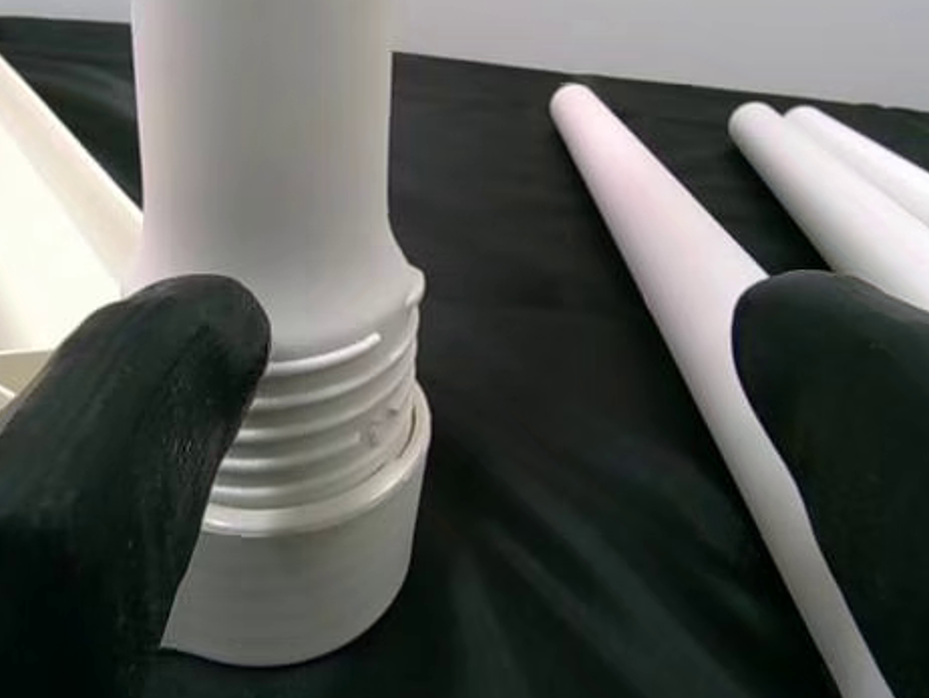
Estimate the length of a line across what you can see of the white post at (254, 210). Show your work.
Actual size ≈ 3.4 cm
Edges: (146, 215), (387, 204)
Size in pixels = √((387 − 146)² + (215 − 204)²) = 241 px
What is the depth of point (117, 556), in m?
0.063
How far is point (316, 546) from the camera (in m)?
0.121
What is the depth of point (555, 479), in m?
0.180
